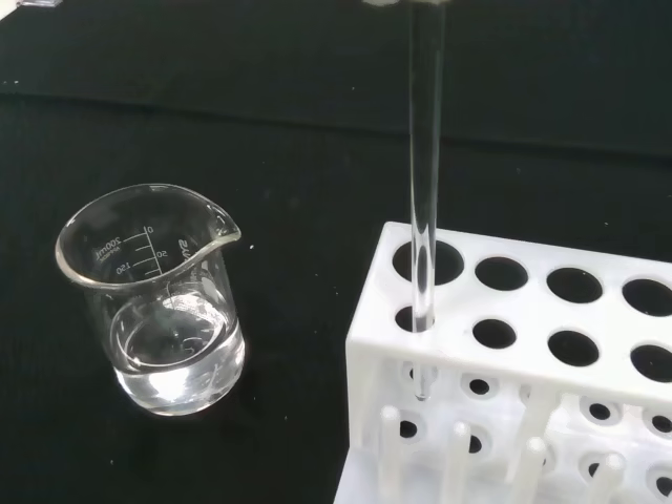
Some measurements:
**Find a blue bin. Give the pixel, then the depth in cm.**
Not visible.

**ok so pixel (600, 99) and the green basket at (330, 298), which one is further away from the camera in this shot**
Not in frame.

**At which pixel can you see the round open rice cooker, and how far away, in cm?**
Can't see any round open rice cooker.

**Give the pixel coordinates of the rack.**
(368, 351)

